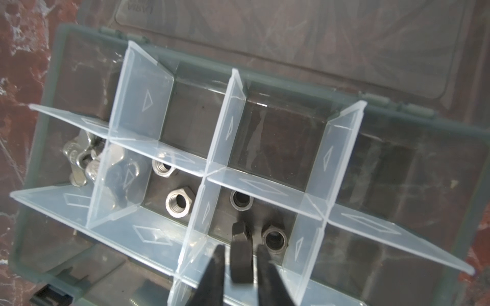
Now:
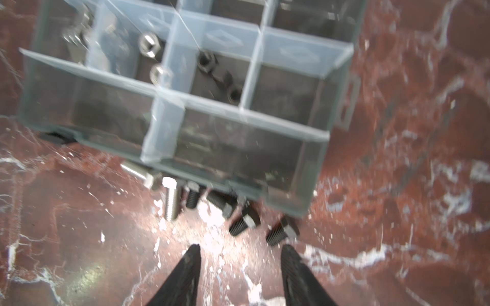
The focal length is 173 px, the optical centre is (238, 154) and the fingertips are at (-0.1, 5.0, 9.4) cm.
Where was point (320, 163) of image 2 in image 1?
out of view
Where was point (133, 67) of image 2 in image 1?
[144, 184]
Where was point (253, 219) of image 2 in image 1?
out of view
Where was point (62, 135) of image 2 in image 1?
[55, 291]
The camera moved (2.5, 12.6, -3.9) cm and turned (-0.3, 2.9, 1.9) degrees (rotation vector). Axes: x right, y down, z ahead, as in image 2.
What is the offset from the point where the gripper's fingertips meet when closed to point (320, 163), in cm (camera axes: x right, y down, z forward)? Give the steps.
Same point in image 1: out of view, so can't triangulate
Depth ~ 14.5 cm
Right of the camera = (x - centre x) * depth / focal length = (320 - 238) * 14.5 / 173 = 6.9 cm
Down from the camera = (y - centre y) * depth / focal length = (163 - 154) * 14.5 / 173 = 0.8 cm
From the fingertips = (right, down, depth) - fingertips = (6.9, 0.8, 14.5) - (-0.1, 5.0, 9.4) = (7.0, -4.2, 5.1) cm
Between the fingers? no
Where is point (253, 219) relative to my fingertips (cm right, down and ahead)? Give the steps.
Same point in image 1: out of view, so can't triangulate
Depth ~ 17.7 cm
Right of the camera ~ 1.4 cm
Down from the camera ~ 6.3 cm
From the fingertips = (right, down, depth) - fingertips = (1.4, 6.3, 17.7) - (-0.1, 5.0, 9.4) = (1.5, 1.3, 8.3) cm
Between the fingers? no
